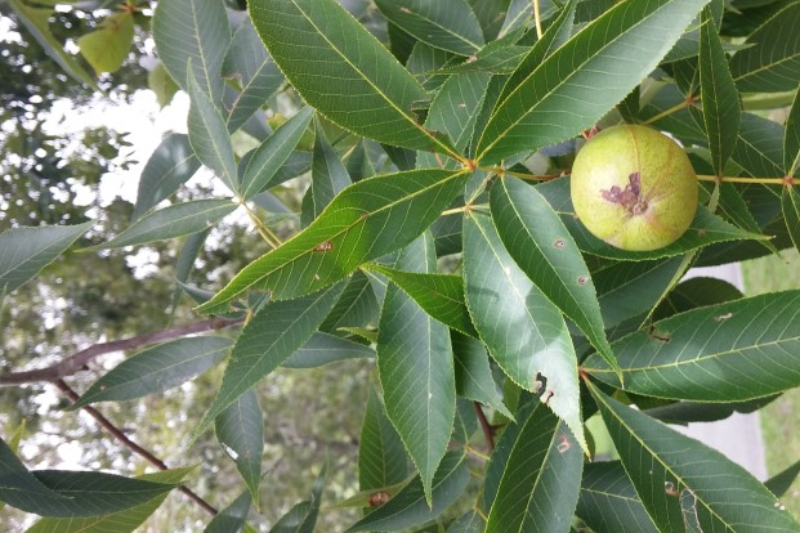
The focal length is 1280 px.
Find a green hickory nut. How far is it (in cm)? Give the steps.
Location: (634, 188)
Edges: (584, 147), (685, 231)
Span in pixels = sqrt((685 - 584)**2 + (231 - 147)**2) = 131 px
Real span ~ 4.2 cm
Depth = focal length * real span / span in pixels = 1280 * 4.2 / 131 = 41.0 cm
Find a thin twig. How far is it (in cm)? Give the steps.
Location: (111, 346)
Edges: (0, 383), (240, 321)
Span in pixels = sqrt((240 - 0)**2 + (383 - 321)**2) = 248 px
Real span ~ 11.1 cm
Depth = focal length * real span / span in pixels = 1280 * 11.1 / 248 = 57.3 cm
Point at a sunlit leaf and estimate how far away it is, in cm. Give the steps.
Location: (348, 234)
Edges: (199, 309), (464, 175)
Span in pixels = sqrt((464 - 199)**2 + (309 - 175)**2) = 297 px
Real span ~ 9.0 cm
Depth = focal length * real span / span in pixels = 1280 * 9.0 / 297 = 38.8 cm
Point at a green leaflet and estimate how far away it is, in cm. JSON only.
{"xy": [743, 348], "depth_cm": 45.9}
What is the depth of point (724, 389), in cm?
45.7
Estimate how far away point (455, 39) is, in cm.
52.0
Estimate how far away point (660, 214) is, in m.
0.41
